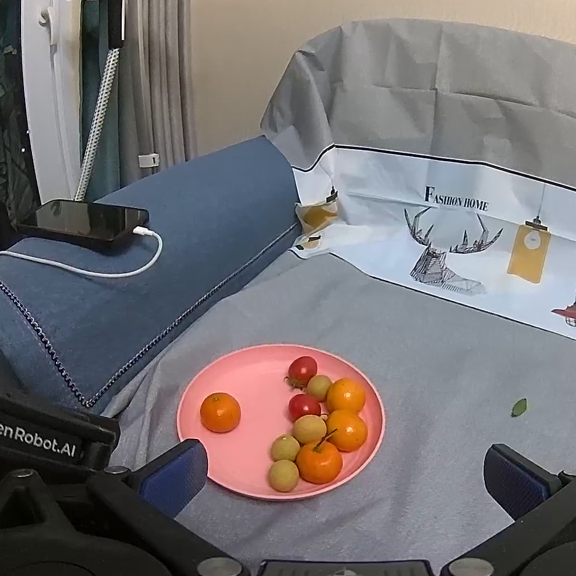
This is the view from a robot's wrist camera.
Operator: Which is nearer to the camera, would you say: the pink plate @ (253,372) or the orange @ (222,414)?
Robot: orange
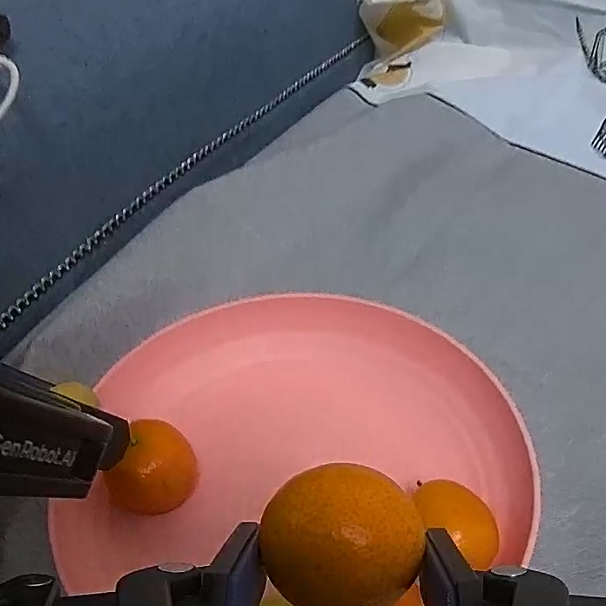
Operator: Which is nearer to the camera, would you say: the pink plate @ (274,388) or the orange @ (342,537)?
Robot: orange
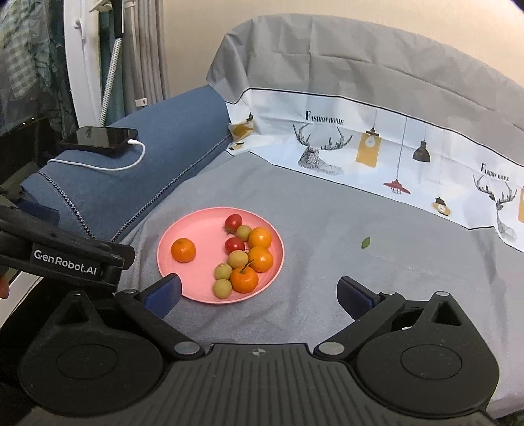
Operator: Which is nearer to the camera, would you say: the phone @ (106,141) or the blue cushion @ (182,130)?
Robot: phone
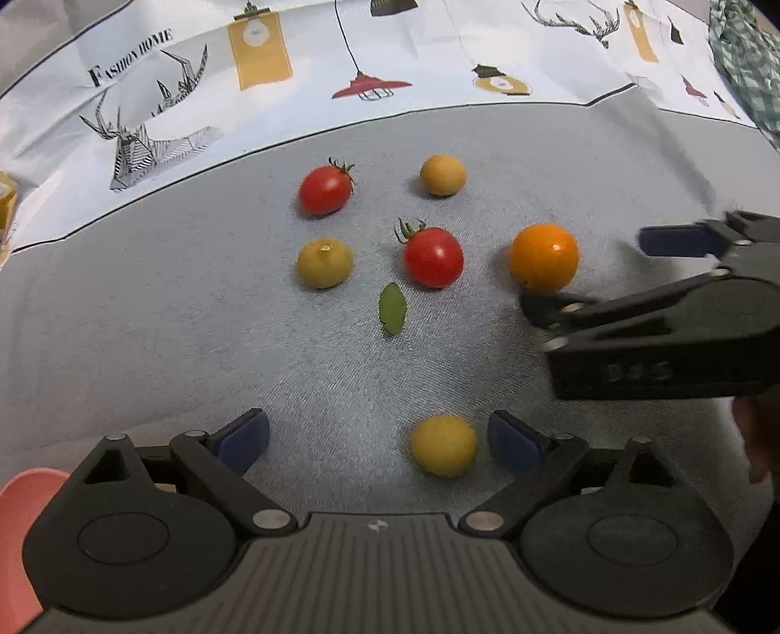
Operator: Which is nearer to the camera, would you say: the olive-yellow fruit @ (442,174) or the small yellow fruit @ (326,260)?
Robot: small yellow fruit
